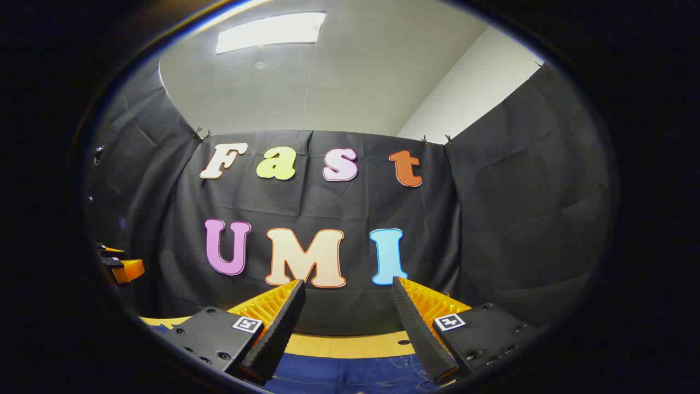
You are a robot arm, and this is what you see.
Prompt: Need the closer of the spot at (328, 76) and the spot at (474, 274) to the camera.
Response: Between the spot at (328, 76) and the spot at (474, 274), the one closer to the camera is the spot at (474, 274).

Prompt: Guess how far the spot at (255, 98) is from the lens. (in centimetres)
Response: The camera sees the spot at (255, 98) at a depth of 167.0 cm.

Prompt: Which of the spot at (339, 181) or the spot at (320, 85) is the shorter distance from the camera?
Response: For the spot at (339, 181) versus the spot at (320, 85), closer to the camera is the spot at (339, 181).

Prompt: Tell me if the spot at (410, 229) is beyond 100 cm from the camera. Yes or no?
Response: No.

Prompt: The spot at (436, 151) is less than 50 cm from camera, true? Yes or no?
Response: No.

